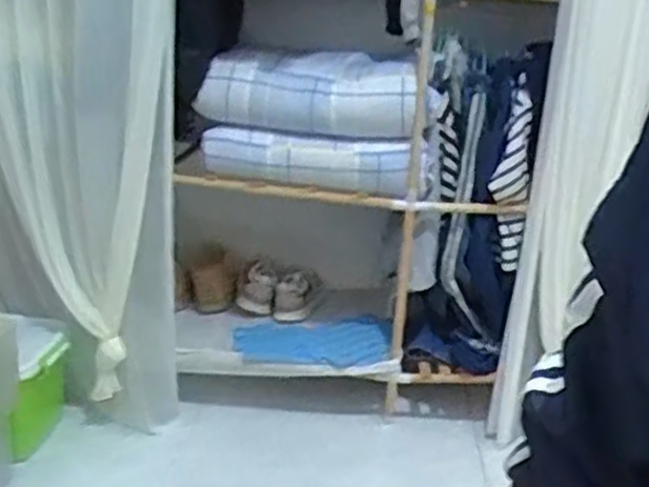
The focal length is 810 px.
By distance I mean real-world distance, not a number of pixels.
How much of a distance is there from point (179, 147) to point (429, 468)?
2.729 feet

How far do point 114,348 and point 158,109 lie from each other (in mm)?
466

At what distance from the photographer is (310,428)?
1.645m

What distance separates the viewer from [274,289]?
185.7 cm

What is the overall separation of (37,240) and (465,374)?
86.6 cm

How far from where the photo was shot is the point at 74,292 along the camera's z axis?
153.9 cm

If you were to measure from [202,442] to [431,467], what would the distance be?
1.482 ft

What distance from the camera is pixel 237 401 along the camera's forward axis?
1.689 m

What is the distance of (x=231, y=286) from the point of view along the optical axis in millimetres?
1811

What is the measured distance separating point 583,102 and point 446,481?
736 millimetres

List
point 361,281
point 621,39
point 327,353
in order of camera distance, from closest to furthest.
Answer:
point 621,39
point 327,353
point 361,281

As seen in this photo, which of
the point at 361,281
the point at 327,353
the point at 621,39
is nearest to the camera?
the point at 621,39

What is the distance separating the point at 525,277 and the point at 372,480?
0.476 metres

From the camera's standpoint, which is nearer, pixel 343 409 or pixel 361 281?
pixel 343 409

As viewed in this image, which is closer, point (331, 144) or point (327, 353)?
point (331, 144)

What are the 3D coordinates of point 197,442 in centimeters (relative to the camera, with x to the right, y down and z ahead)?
(-25.0, 39.1, 160.3)

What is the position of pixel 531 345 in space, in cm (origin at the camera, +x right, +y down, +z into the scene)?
(40.3, 19.9, 156.8)

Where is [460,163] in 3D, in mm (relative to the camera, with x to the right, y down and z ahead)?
(268, -158, 1590)

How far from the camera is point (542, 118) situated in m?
1.432

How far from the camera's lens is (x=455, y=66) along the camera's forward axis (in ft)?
5.265

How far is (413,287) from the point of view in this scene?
5.281 ft

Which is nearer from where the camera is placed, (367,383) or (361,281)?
(367,383)

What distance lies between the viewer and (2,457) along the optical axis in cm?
136.7
